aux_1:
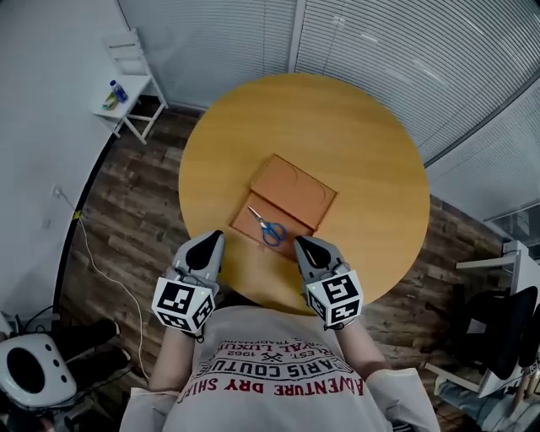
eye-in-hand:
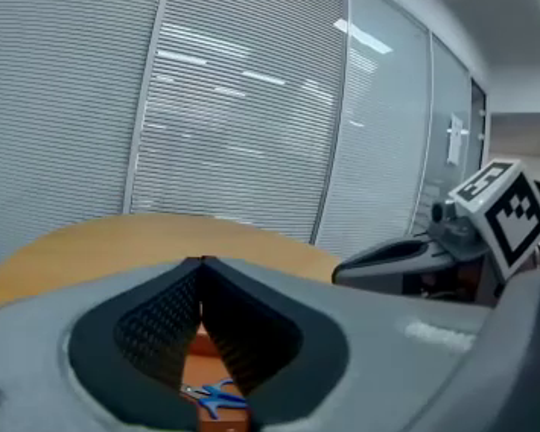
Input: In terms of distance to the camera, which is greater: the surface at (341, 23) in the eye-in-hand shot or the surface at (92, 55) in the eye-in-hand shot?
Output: the surface at (341, 23) in the eye-in-hand shot
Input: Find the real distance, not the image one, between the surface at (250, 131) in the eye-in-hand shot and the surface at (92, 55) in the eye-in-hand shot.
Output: ~84.7 cm
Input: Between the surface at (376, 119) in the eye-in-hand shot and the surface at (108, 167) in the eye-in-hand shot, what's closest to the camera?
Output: the surface at (108, 167) in the eye-in-hand shot
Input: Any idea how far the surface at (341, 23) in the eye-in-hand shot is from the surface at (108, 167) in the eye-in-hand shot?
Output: ~160.7 cm
